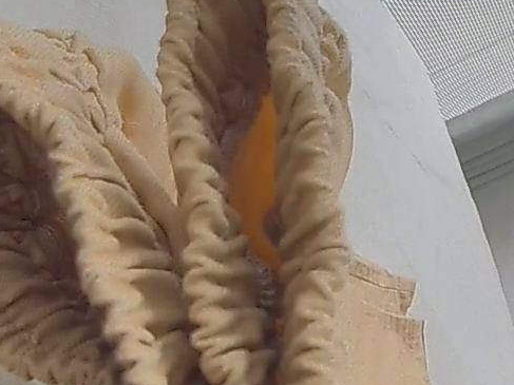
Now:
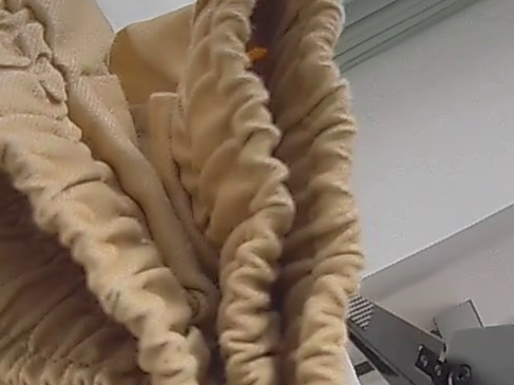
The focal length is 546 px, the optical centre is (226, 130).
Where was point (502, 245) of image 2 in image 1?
out of view
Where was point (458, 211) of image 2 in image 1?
out of view
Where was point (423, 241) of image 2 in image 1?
out of view
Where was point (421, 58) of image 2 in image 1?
out of view
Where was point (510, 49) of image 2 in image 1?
out of view
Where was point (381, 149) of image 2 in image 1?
out of view
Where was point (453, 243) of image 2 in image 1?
out of view
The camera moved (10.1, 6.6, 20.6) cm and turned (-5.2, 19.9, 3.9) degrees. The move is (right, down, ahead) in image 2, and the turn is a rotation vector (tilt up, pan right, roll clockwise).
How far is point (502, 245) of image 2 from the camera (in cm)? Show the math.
In image 1: out of view, so can't triangulate
Depth ~ 221.7 cm
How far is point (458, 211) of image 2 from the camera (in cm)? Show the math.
In image 1: out of view, so can't triangulate
Depth ~ 183.8 cm
